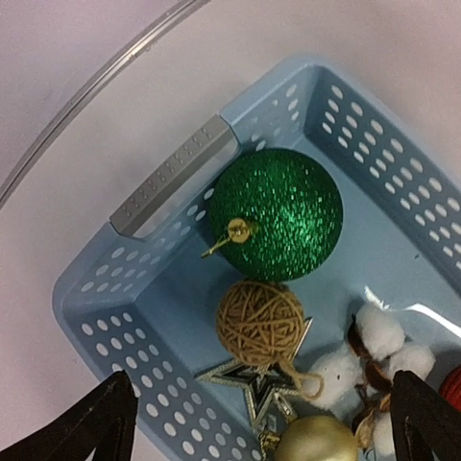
is the green glitter ball at (278, 189) narrow enough for a gripper opening of 5 centimeters? Return a boolean. -> false
Looking through the camera, how would the green glitter ball at (278, 189) have to move, left/right, up/down and forward/back, to end up at the gold ball at (314, 437)? -> right: 2.4 centimeters / down: 15.0 centimeters / forward: 1.3 centimeters
In the image, to move the gold ball at (314, 437) to the wicker ball at (260, 316), is the direction down or up? -> up
